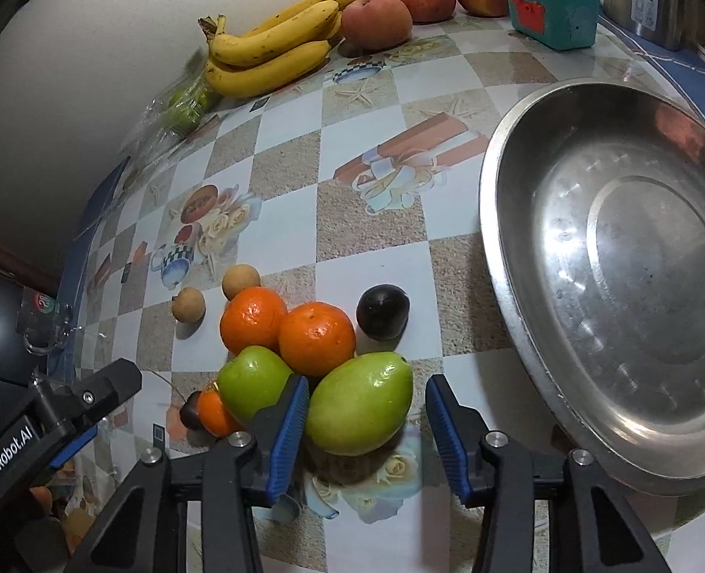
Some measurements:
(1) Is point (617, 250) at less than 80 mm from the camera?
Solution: no
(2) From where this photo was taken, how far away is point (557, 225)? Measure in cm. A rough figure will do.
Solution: Estimated at 13 cm.
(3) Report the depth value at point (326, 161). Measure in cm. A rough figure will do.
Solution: I'd say 21 cm.
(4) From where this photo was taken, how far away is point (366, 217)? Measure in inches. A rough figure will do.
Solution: Approximately 7 in.
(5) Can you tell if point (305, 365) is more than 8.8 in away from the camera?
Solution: no
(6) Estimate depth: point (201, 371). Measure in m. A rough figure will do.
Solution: About 0.19 m from the camera.
